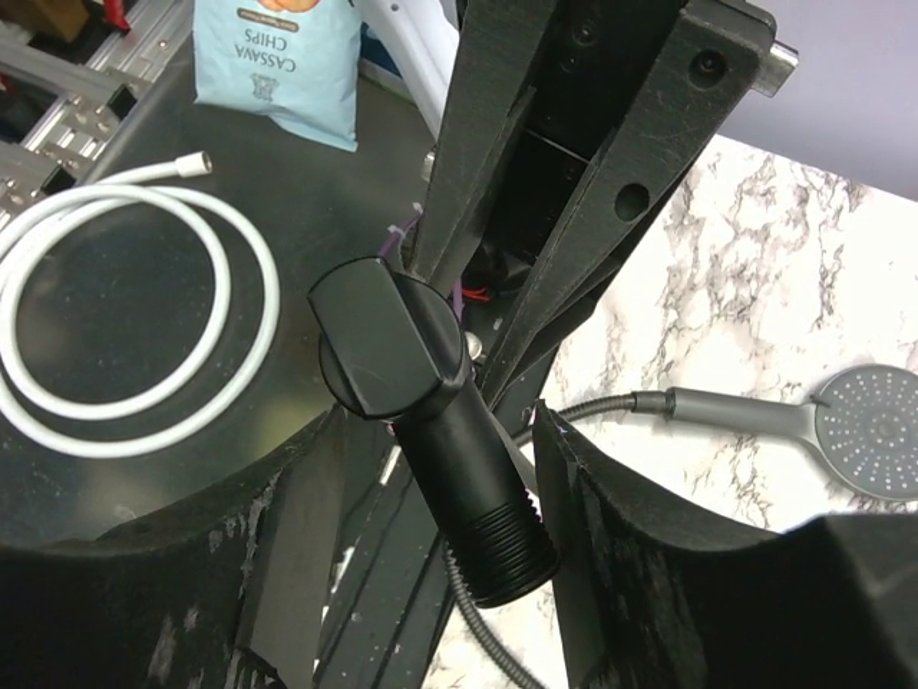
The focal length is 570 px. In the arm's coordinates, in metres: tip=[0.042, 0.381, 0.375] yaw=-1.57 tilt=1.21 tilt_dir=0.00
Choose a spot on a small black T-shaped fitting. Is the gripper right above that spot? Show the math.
Small black T-shaped fitting: at (393, 355)
Spot straight below the gripper: (439, 422)
Error right in the picture ~ -0.004 m
Error up in the picture ~ -0.004 m
Picture right, in the arm's axes = (cos(yaw), sin(yaw)) = (cos(-1.57), sin(-1.57)) = (0.001, -1.000)
Picture up, in the arm's axes = (-sin(yaw), cos(yaw)) = (1.000, 0.001)
Move = error right * picture right + error up * picture up = -0.004 * (0.001, -1.000) + (-0.004) * (1.000, 0.001) = (-0.004, 0.004) m
Goal = tip + move = (0.042, 0.381) + (-0.004, 0.004) = (0.038, 0.385) m
Length of the move = sqrt((-0.004)**2 + 0.004**2) = 0.006 m
Lined up (within 0.02 m)? 0.006 < 0.02, so yes
